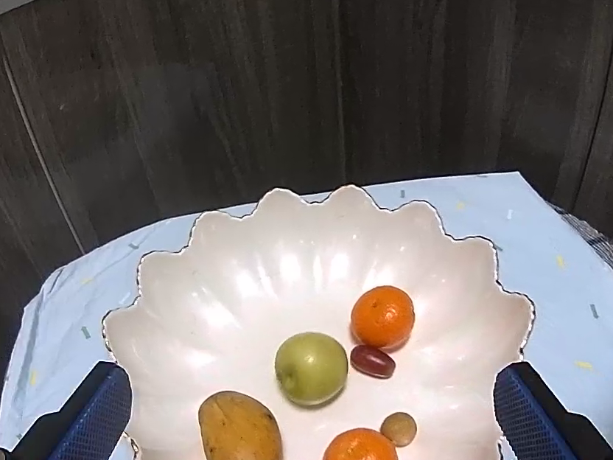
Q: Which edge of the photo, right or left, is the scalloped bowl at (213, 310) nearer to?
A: left
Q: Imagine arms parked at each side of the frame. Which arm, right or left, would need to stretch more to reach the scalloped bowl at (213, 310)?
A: right
